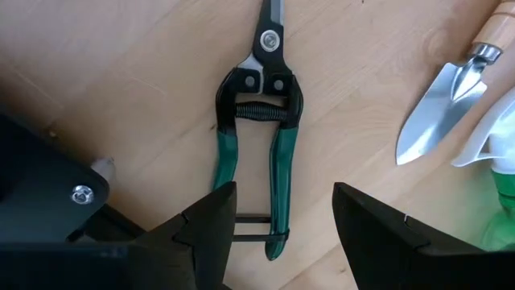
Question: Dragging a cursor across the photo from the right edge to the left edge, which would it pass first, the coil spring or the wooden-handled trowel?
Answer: the wooden-handled trowel

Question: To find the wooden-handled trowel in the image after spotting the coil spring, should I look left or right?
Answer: right

